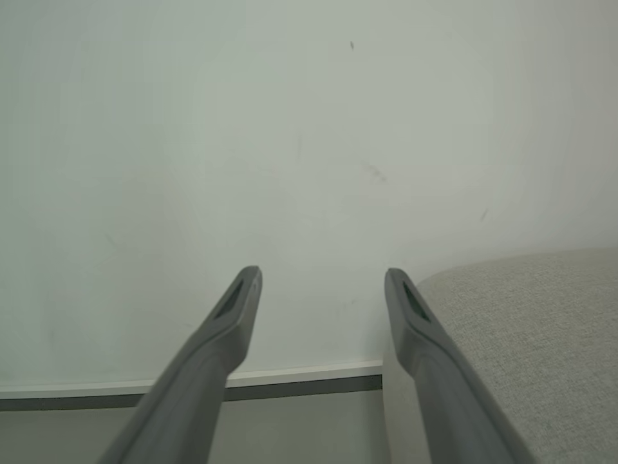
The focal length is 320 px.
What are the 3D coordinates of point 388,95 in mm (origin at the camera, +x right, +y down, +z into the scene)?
(103, -177, 416)

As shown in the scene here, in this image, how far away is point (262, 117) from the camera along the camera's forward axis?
0.435 m

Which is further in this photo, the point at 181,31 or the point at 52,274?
the point at 52,274

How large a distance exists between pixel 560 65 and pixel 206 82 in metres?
0.454

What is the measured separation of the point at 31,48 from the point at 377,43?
0.440 m

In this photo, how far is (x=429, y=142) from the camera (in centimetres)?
43.4

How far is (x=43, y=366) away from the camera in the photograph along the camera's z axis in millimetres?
624

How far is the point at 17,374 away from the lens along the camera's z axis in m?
0.636

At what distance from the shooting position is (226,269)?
1.714 ft

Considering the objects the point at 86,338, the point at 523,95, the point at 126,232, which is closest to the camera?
the point at 523,95

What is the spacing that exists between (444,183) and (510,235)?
0.477 feet

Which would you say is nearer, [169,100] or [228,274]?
[169,100]

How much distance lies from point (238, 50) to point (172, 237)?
283mm

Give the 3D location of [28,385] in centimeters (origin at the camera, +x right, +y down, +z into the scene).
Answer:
(-59.4, 32.2, 64.3)

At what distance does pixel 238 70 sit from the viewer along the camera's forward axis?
1.367 feet

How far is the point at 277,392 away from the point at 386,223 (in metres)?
0.411

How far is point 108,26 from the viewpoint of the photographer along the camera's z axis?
40.6 cm

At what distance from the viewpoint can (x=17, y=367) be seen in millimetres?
629

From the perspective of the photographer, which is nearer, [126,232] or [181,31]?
[181,31]

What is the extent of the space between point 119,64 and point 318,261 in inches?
14.81

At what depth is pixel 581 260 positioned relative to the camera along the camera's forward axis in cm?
30.5

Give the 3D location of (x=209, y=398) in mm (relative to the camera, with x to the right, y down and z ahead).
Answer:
(-23, 38, 70)

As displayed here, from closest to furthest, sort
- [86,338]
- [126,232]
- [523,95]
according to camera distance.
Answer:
[523,95] < [126,232] < [86,338]
